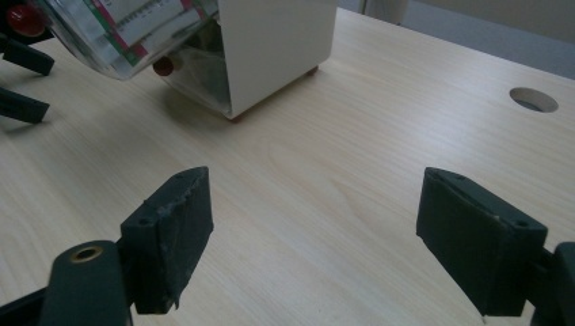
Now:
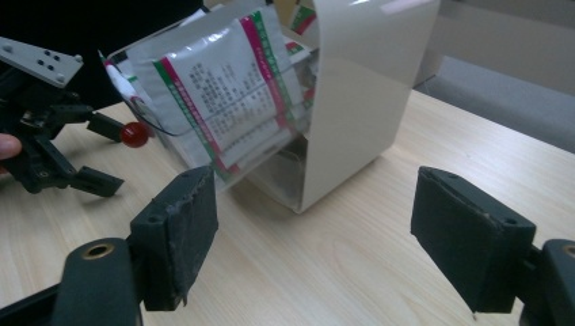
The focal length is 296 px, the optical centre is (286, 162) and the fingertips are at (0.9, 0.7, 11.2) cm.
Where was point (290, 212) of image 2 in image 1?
[222, 118]
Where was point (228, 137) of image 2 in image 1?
[121, 6]
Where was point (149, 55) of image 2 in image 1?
out of view
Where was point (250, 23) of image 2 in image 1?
out of view
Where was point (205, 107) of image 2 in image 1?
out of view
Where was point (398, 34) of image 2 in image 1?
out of view
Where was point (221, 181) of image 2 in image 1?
[127, 63]
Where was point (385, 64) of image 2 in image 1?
out of view
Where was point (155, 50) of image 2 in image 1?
out of view
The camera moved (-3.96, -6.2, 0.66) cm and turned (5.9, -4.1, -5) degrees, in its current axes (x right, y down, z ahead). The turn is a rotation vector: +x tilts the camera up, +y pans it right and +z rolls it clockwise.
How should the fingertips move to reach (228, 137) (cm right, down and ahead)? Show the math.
Same point in image 1: (121, 6)
Lens distortion: small
Without the rotation = (121, 6) rotated by (-5.9, 4.1, 5) degrees = (166, 36)
Shift in y = 36 - 137 = -101 px
Pixels from centre = 36 - 162 = -126 px
Depth = (focal length · move down - pixels from centre · move ahead) / shift = (296 · (-6.2) - (-126) · 0.66) / (-101) = (-1835.2 - (-83.16)) / (-101) = -1752.04 / (-101) = 17.3 cm
Right of the camera = (x - centre x) · depth / focal length = (228 - 286) · 17.3 / 296 = -3.4 cm
Down from the camera = (y - centre y) · depth / focal length = (137 - 162) · 17.3 / 296 = -1.5 cm
Offset = (right, down, depth) - fingertips = (-3.4, -1.5, 17.3) - (0.9, 0.7, 11.2) = (-4.3, -2.2, 6.1) cm
Between the fingers? no
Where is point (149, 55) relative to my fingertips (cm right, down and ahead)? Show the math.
Same point in image 1: out of view, so can't triangulate
Depth by eye ≈ 13.9 cm
Right of the camera = (x - centre x) · depth / focal length = (149 - 286) · 13.9 / 296 = -6.4 cm
Down from the camera = (y - centre y) · depth / focal length = (55 - 162) · 13.9 / 296 = -5.0 cm
Offset = (right, down, depth) - fingertips = (-6.4, -5.0, 13.9) - (0.9, 0.7, 11.2) = (-7.3, -5.7, 2.7) cm
Between the fingers? no
